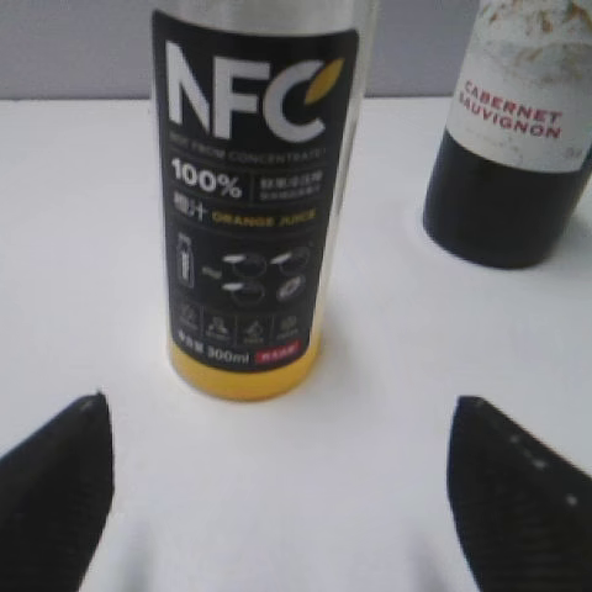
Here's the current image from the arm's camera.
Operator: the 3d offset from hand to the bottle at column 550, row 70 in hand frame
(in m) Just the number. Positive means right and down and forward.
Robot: [0.089, -0.066, 0.110]
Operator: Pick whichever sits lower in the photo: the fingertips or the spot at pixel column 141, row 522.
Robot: the spot at pixel column 141, row 522
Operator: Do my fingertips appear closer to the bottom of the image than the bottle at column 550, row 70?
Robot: yes
